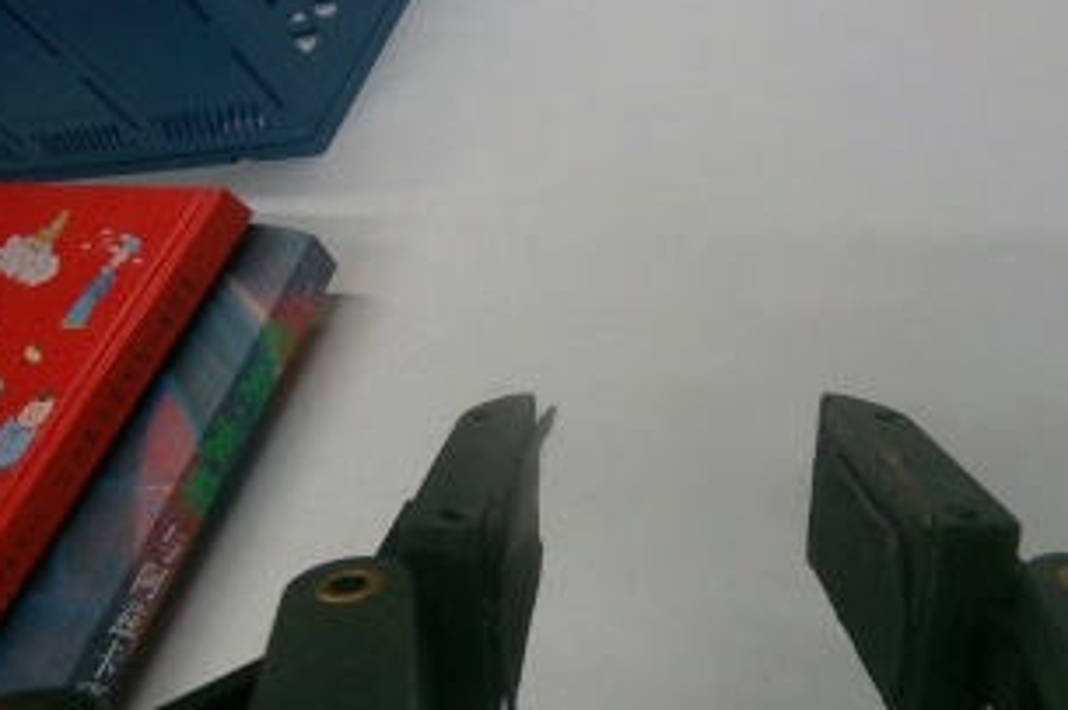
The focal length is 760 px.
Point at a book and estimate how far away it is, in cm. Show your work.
Position in the image: (75, 624)
Endpoints: (109, 457), (203, 517)
Size in pixels = √((203 - 109)² + (517 - 457)²) = 112 px
True size ≈ 2.9 cm
Distance = focal length · true size / size in pixels = 760 · 2.9 / 112 = 19.7 cm
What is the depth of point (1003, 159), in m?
0.188
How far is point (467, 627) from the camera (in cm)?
7.4
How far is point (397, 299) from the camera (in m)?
0.238
